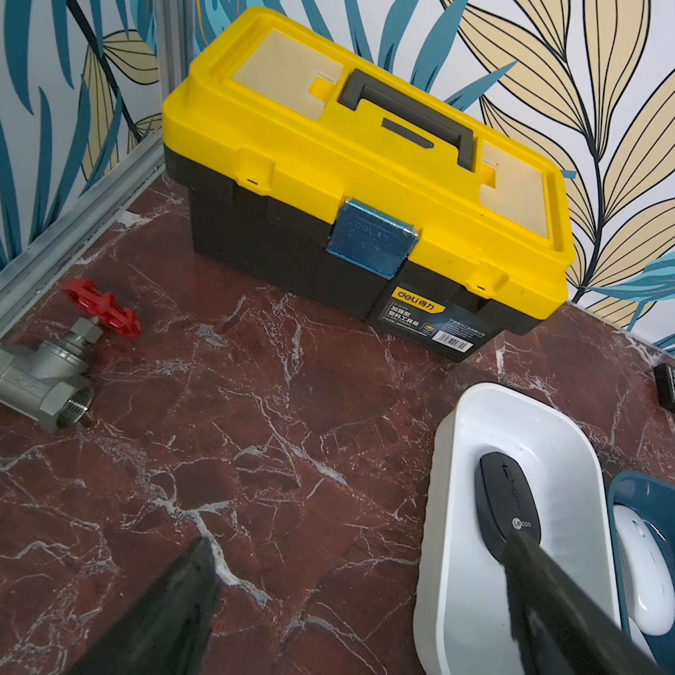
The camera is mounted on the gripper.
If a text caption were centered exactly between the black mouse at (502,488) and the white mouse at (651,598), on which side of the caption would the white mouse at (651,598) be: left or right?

Right

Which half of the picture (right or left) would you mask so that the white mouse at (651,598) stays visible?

Left

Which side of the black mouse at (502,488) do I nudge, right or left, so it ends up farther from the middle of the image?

Left

